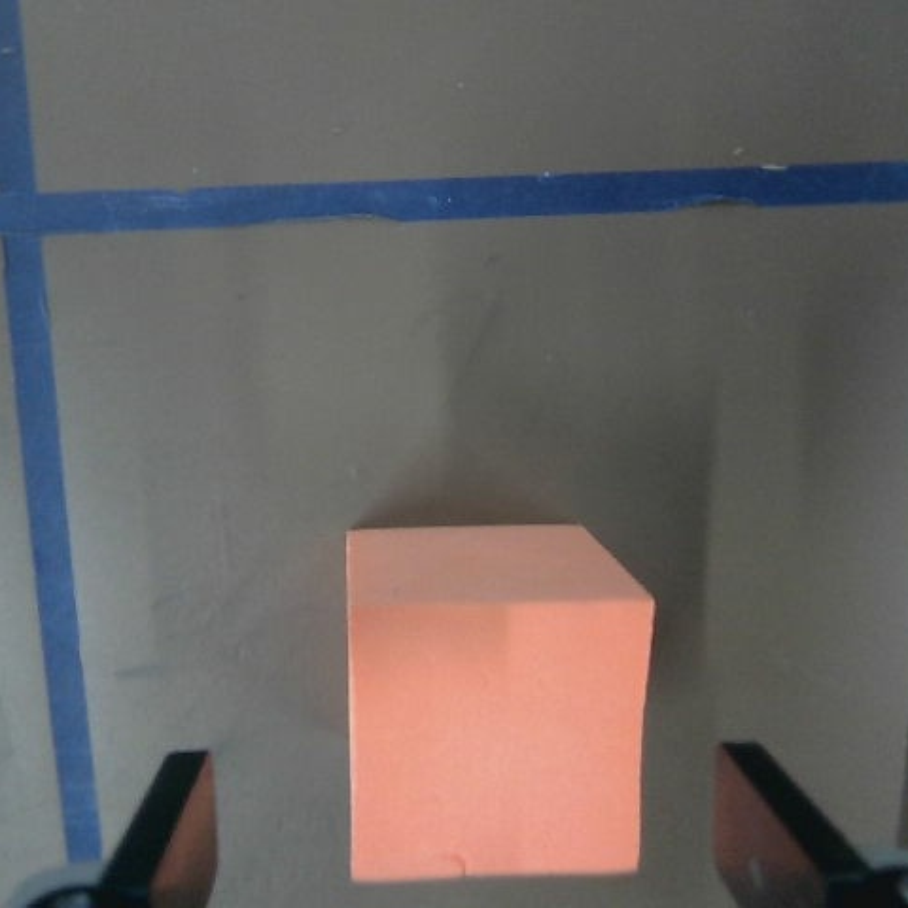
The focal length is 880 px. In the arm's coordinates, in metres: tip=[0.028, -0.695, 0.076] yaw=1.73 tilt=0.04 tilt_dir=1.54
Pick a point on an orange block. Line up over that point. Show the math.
Orange block: at (500, 638)
Spot straight below the gripper: (450, 736)
Gap right in the picture: about 0.010 m
Gap up in the picture: about 0.021 m
Picture right, in the arm's axes = (cos(yaw), sin(yaw)) = (cos(1.73), sin(1.73)) = (-0.159, 0.987)
Picture up, in the arm's axes = (-sin(yaw), cos(yaw)) = (-0.987, -0.159)
Move = gap right * picture right + gap up * picture up = 0.010 * (-0.159, 0.987) + 0.021 * (-0.987, -0.159) = (-0.022, 0.007) m
Goal = tip + move = (0.028, -0.695) + (-0.022, 0.007) = (0.006, -0.688) m
Length of the move = sqrt((-0.022)^2 + 0.007^2) = 0.023 m
Already lined up (within 0.02 m)? 0.023 >= 0.02, so no
